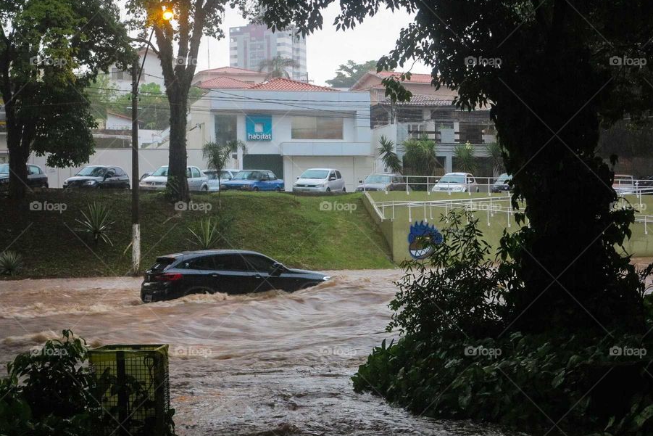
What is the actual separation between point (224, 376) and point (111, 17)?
775 inches

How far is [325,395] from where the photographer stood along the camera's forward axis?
9349 mm

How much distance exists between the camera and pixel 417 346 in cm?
828

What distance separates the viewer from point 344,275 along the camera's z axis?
87.1 ft

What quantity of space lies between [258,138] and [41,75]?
2215 cm

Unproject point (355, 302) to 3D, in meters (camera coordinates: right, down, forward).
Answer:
(0.77, 2.22, 20.82)

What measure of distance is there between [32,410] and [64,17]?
73.7ft

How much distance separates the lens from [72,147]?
2850cm

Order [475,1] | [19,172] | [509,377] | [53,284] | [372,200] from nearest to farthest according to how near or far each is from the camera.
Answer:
[509,377]
[475,1]
[53,284]
[19,172]
[372,200]

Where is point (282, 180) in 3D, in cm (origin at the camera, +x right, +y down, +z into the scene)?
(-244, -208, 4341)

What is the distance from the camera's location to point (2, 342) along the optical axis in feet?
48.4

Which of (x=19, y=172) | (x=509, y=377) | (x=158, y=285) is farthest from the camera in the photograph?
(x=19, y=172)

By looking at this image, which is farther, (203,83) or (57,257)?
(203,83)

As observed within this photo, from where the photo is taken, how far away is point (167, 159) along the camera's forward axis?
4983 cm

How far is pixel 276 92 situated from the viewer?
4778cm

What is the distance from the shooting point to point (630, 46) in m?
10.8

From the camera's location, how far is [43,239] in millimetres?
28417

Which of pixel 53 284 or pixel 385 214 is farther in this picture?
pixel 385 214

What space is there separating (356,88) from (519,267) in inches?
2180

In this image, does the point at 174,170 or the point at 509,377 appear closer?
the point at 509,377

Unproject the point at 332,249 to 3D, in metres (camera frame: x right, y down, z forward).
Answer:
(0.23, 1.26, 31.15)

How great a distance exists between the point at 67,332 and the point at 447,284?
4408 millimetres

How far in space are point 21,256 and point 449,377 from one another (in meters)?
22.7
